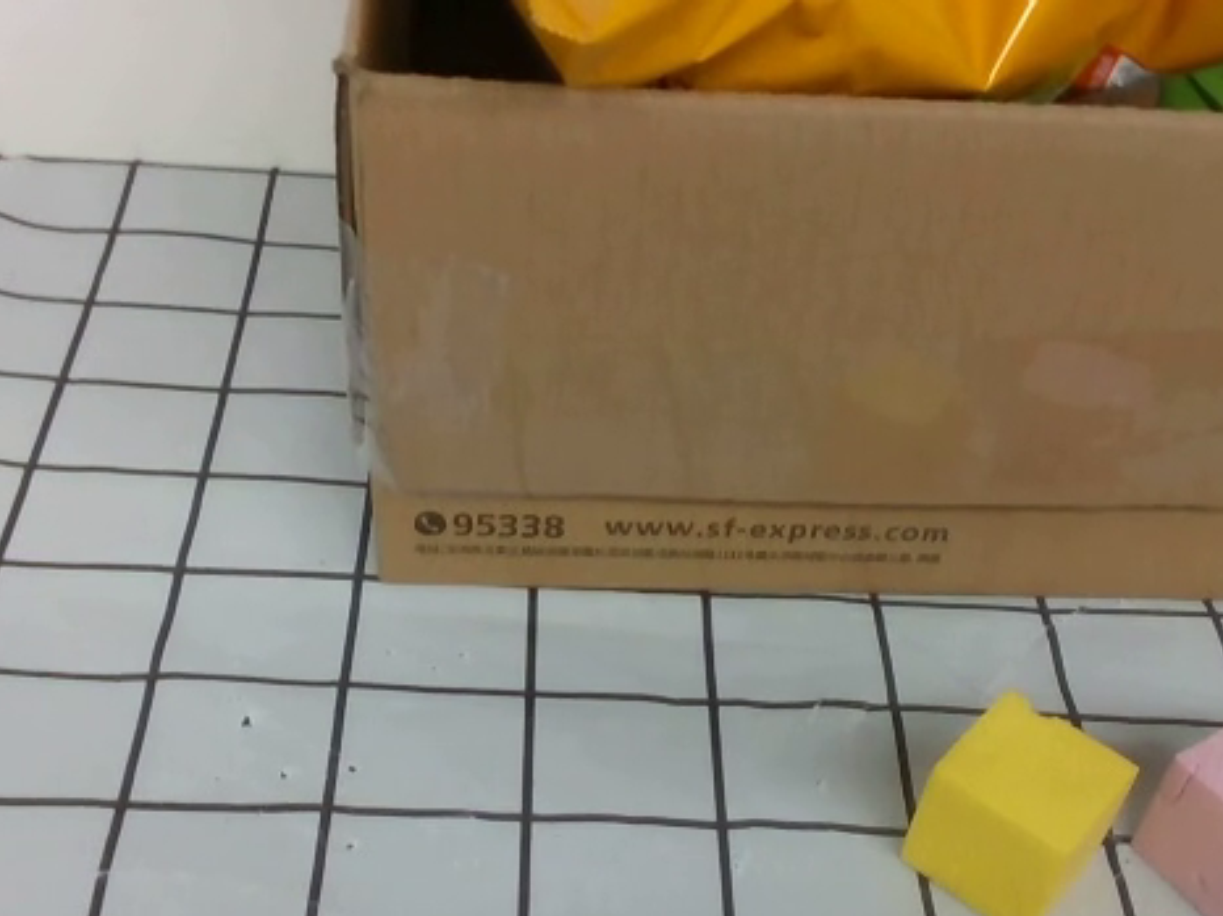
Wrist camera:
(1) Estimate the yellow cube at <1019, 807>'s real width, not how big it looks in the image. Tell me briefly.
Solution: 3.9cm wide.
